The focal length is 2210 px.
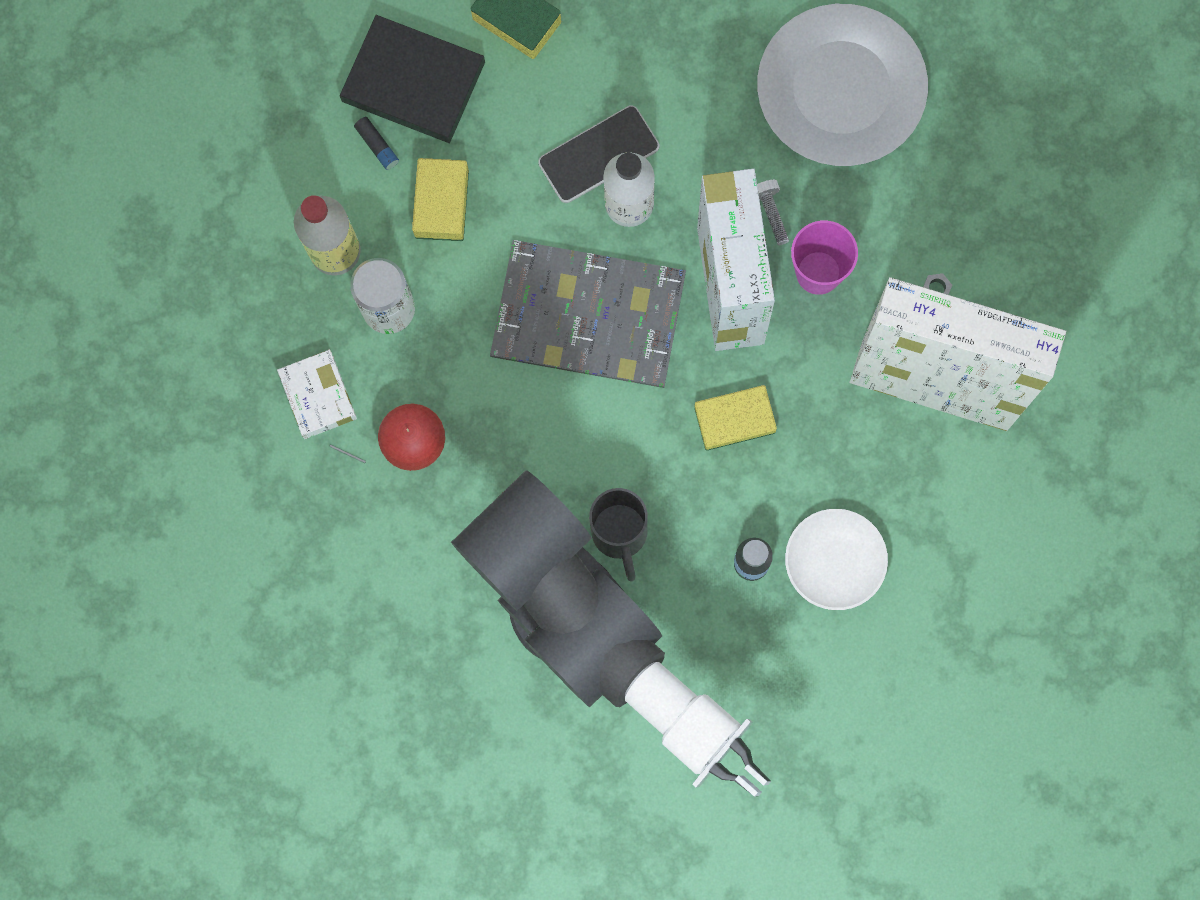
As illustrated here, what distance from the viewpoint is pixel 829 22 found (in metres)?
2.796

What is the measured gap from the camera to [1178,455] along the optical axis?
8.851 ft

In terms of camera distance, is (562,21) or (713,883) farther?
(562,21)

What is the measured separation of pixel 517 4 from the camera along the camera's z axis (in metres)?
2.781

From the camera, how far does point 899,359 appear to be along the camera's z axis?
2536 millimetres

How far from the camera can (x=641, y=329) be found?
2729 mm

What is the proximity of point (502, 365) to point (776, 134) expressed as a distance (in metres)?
0.450

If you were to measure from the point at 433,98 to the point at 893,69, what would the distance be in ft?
1.905

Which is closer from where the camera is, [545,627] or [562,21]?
[545,627]

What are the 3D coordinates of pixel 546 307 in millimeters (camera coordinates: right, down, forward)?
(-66, -176, 2736)

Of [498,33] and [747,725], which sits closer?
[747,725]

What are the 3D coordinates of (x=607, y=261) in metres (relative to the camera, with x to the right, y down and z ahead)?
(0.009, -0.234, 2.746)

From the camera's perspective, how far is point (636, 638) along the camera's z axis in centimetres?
236.7

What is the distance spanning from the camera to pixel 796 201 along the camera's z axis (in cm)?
276.6

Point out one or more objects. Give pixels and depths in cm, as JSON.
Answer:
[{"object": "bottle", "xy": [629, 189], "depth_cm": 264.3}]

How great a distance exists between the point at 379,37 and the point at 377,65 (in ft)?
0.122

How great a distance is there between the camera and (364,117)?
2.777 meters

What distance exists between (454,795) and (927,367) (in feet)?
2.477
